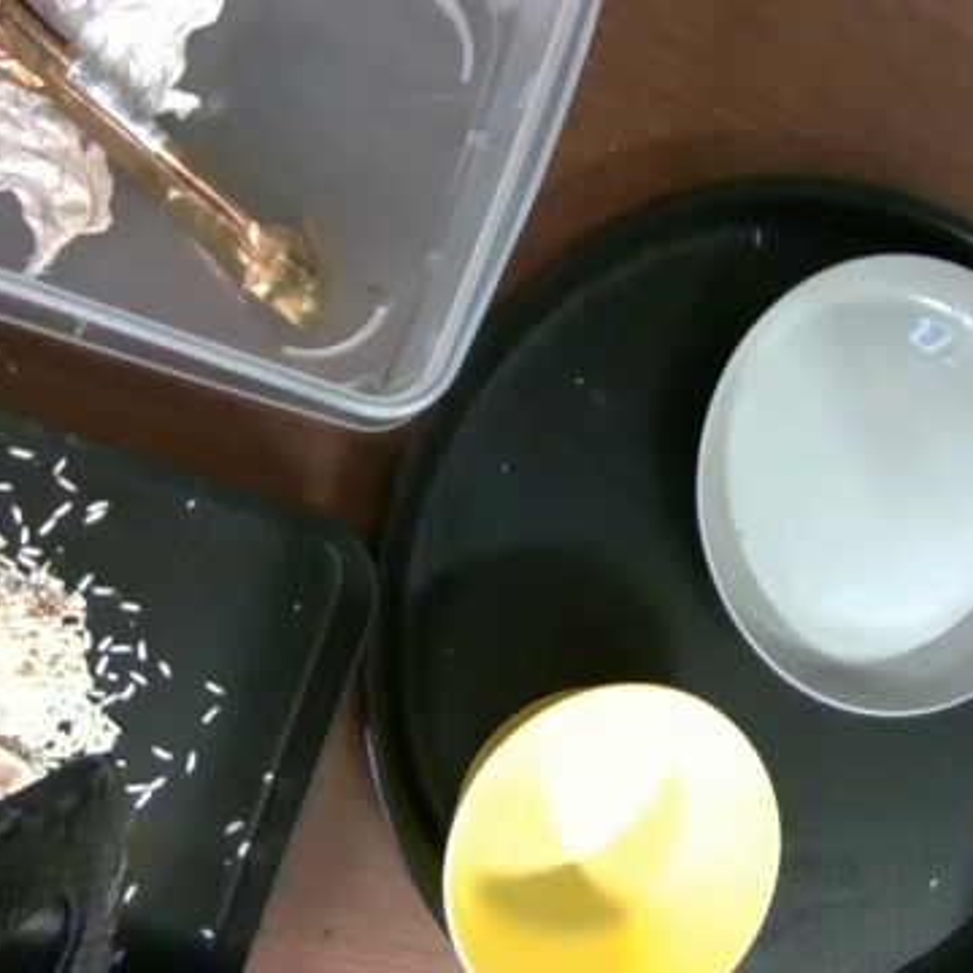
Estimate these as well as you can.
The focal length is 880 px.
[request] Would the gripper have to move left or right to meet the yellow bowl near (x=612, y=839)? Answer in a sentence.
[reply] Relative to the end effector, the yellow bowl falls on the right.
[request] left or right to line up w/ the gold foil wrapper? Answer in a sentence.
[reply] To line up with the gold foil wrapper, the gripper must shift left.
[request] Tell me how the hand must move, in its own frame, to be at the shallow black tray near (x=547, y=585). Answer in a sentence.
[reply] The hand-frame displacement from the fingertips to the shallow black tray near (x=547, y=585) is 0.7 centimeters to the left, 11.1 centimeters down and 21.8 centimeters forward.
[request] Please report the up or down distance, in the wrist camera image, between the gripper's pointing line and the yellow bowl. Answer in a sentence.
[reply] In the tool frame, the up-or-down offset from the tool line to the yellow bowl is 20.1 centimeters down.
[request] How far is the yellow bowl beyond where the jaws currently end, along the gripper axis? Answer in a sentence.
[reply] Looking down the gripper's axis, the fingertips are behind the yellow bowl by 17.6 centimeters.
